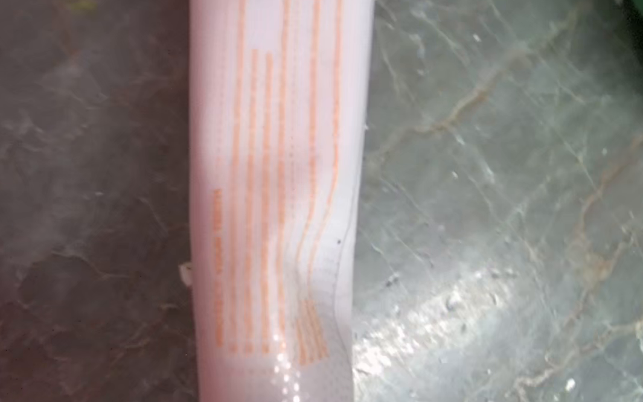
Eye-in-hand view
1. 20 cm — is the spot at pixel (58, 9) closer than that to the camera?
Yes.
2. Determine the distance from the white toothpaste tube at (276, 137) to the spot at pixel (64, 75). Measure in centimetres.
8.0 cm.
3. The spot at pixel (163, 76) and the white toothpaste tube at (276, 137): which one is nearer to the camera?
The white toothpaste tube at (276, 137).
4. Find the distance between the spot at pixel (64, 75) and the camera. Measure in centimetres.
11.7 cm.
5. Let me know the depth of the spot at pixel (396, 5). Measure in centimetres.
13.8 cm.
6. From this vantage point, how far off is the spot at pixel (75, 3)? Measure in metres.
0.117 m.
